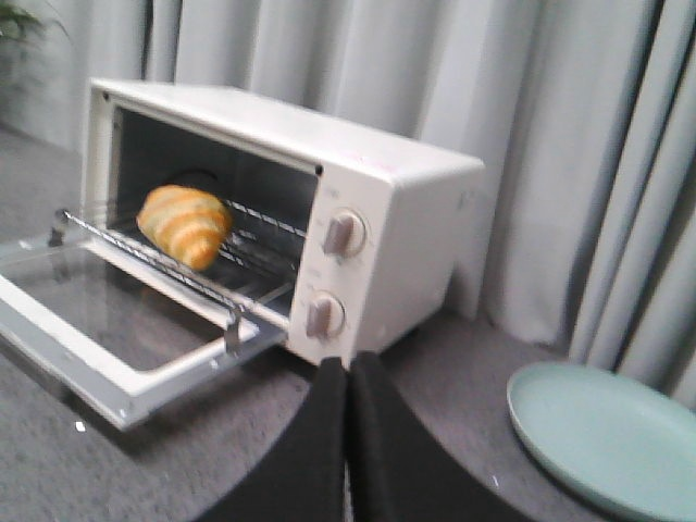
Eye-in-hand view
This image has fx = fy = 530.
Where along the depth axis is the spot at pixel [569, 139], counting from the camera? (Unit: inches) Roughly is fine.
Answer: 24 inches
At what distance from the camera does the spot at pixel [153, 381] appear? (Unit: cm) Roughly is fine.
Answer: 38 centimetres
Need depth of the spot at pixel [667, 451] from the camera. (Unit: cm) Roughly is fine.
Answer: 49 centimetres
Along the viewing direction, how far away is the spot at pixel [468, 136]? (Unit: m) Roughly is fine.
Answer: 0.62 metres
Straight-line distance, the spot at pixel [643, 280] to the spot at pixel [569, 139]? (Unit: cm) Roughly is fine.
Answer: 17 centimetres
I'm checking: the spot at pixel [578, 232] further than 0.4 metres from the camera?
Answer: yes
